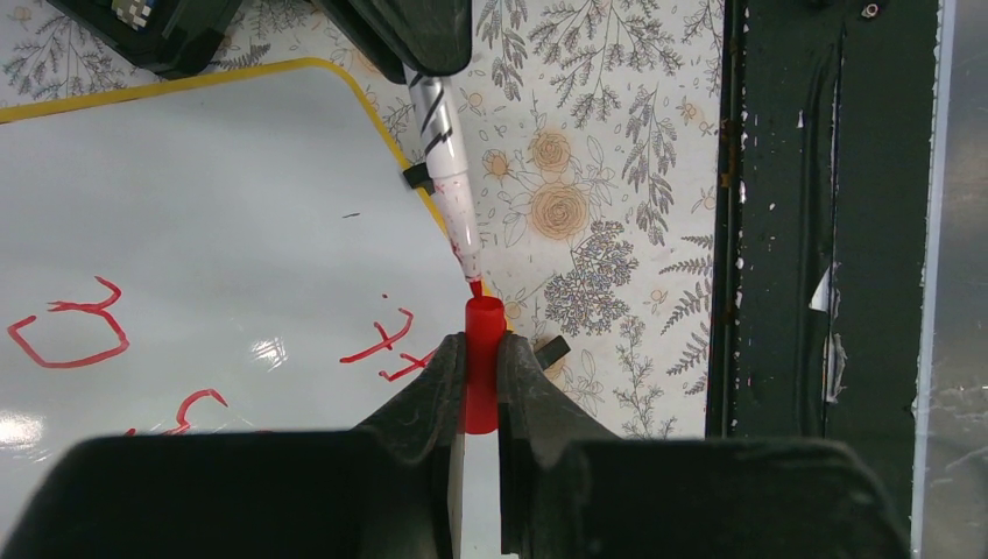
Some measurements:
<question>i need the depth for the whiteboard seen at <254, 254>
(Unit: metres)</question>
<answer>0.259 meters or so.</answer>
